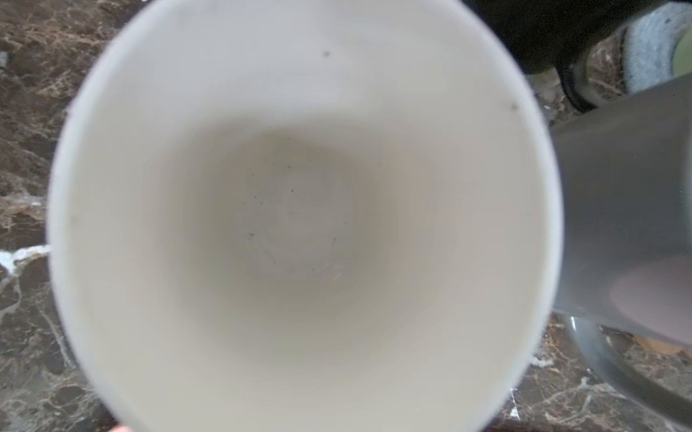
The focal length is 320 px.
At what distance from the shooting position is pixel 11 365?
0.14 meters

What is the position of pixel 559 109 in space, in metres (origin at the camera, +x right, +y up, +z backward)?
(0.135, 0.064, -0.226)

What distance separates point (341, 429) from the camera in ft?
0.20

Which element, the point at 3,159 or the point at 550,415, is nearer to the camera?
the point at 3,159

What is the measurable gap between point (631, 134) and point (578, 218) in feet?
0.09

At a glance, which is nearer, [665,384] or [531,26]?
[531,26]

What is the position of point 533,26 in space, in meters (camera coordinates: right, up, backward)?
(0.096, 0.093, -0.180)

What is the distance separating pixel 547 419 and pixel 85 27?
1.131 feet

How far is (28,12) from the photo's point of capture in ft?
0.51

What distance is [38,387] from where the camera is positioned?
14.8 cm

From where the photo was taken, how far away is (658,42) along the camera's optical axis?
0.780ft

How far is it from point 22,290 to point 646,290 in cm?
25.9

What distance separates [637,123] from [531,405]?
0.17 meters

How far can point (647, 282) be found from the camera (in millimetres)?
101

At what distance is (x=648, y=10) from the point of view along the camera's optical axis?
0.527ft

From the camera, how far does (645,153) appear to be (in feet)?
0.32

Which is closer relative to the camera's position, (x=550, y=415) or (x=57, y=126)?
(x=57, y=126)
